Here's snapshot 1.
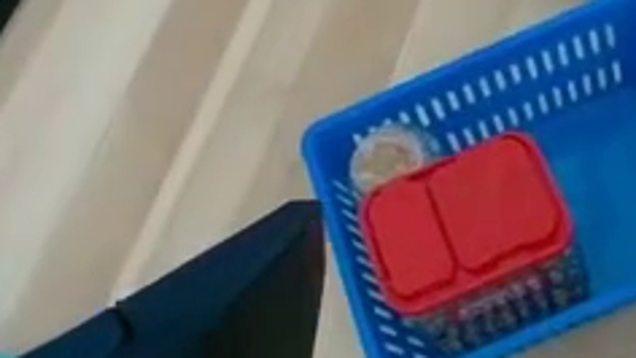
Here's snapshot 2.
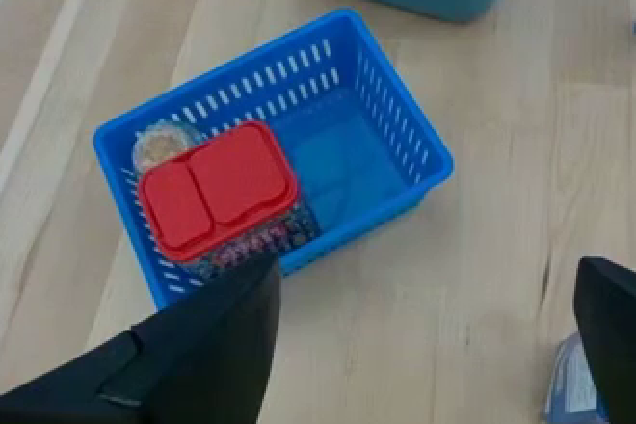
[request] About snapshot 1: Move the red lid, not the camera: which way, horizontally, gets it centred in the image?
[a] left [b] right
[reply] a
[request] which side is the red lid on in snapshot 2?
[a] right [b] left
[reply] b
